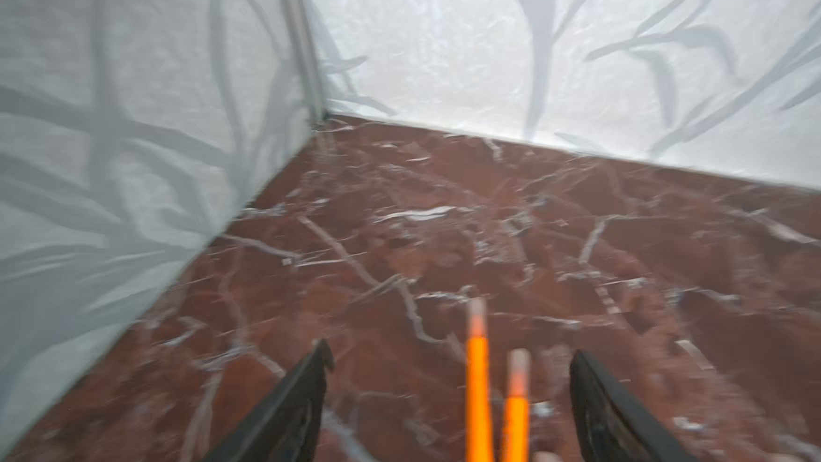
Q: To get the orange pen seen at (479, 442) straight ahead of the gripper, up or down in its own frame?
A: To aim directly at the orange pen seen at (479, 442), the end effector must shift, in its own frame, down.
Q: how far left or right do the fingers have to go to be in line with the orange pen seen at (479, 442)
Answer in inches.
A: 0.9 in right to line up with the orange pen seen at (479, 442).
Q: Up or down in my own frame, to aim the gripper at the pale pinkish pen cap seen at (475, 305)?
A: For pointing at the pale pinkish pen cap seen at (475, 305), the required vertical shift in the gripper frame is down.
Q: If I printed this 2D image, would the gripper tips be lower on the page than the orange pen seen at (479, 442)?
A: No.
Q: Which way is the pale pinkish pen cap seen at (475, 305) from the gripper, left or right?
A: That's right.
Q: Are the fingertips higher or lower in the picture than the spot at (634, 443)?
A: The fingertips are higher in the picture.
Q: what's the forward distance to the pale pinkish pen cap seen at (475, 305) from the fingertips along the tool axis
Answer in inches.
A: Approximately 6.3 in.
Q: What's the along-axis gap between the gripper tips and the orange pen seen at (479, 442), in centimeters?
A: I'd say 6.2 cm.
